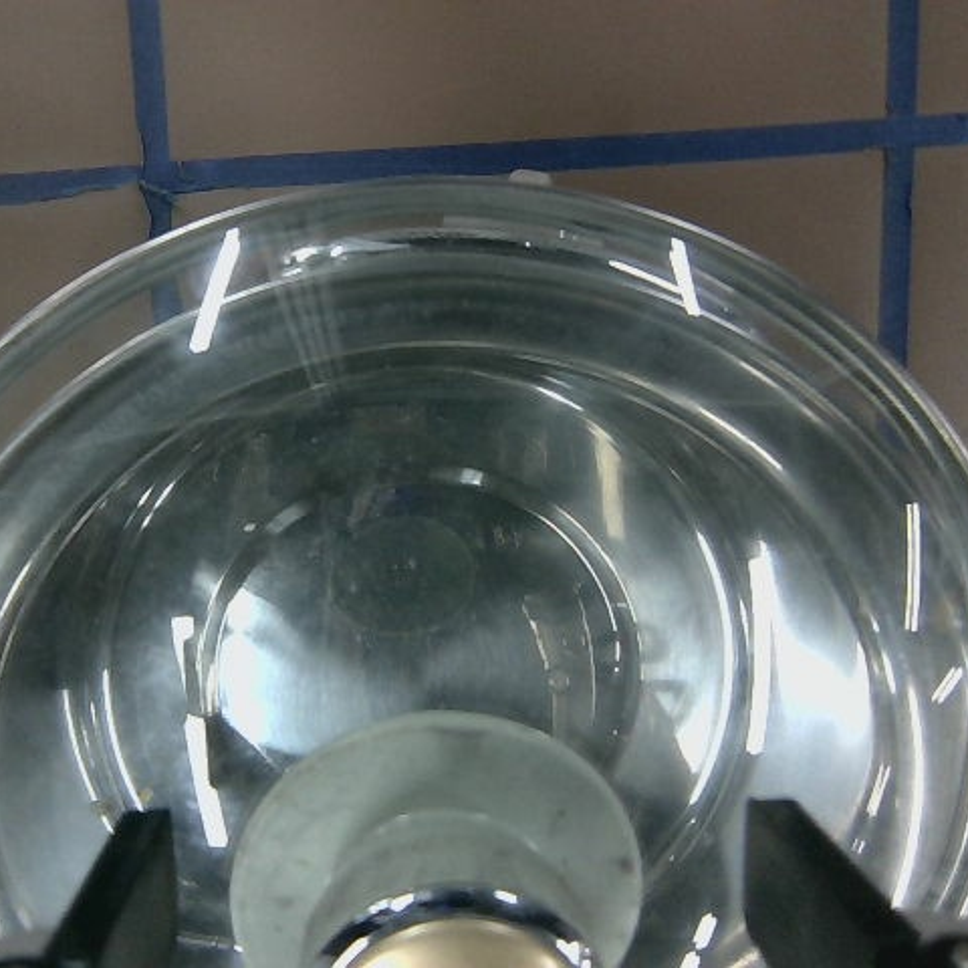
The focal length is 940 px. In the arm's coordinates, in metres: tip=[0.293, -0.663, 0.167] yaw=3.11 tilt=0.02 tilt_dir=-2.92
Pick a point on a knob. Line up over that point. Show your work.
Knob: at (428, 850)
Where the gripper would land: (453, 823)
Error right in the image ~ -0.004 m
Error up in the image ~ 0.005 m (measured parallel to the ground, though from here the point appears below the landing spot)
Image right, in the arm's axes = (cos(yaw), sin(yaw)) = (cos(3.11), sin(3.11)) = (-1.000, 0.032)
Image up, in the arm's axes = (-sin(yaw), cos(yaw)) = (-0.032, -1.000)
Move = error right * image right + error up * image up = -0.004 * (-1.000, 0.032) + 0.005 * (-0.032, -1.000) = (0.004, -0.005) m
New position = tip + move = (0.293, -0.663) + (0.004, -0.005) = (0.297, -0.668) m
Length of the move = sqrt(0.004**2 + (-0.005)**2) = 0.006 m
Lined up before moving (within 0.02 m)? 0.006 < 0.02, so yes
